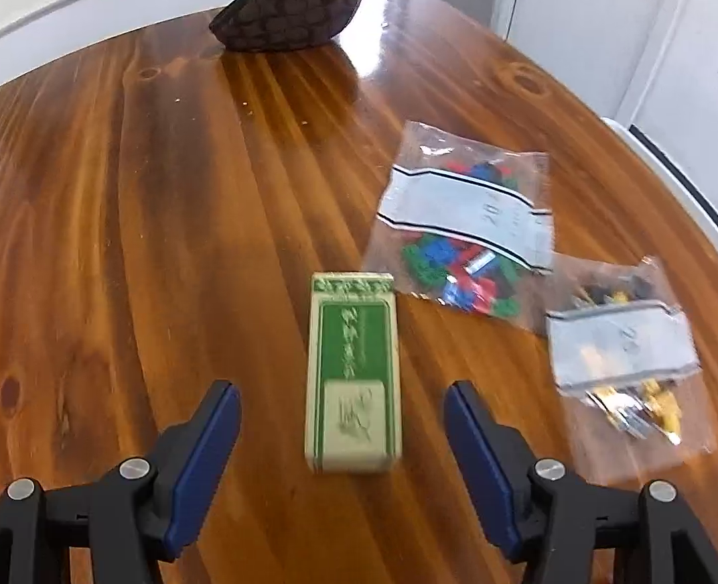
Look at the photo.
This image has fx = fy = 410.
> What depth does the camera see point (x=598, y=483) at (centimeters)?
Roughly 14.0 cm.
> Check if point (x=240, y=506) is closer to camera than point (x=578, y=224). Reply YES or NO.
YES
> How far away from the viewer does point (x=589, y=96) sit (centimeters)?
Around 132.8 cm.
